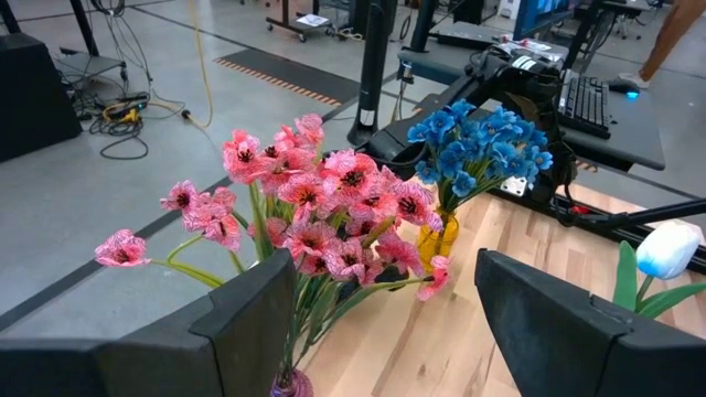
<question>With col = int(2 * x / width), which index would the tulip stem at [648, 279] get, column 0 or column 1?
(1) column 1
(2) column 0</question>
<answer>1</answer>
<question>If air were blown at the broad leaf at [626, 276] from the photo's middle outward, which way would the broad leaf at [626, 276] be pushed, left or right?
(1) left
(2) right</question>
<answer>2</answer>
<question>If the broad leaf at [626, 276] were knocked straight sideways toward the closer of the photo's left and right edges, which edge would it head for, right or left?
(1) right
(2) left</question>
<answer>1</answer>
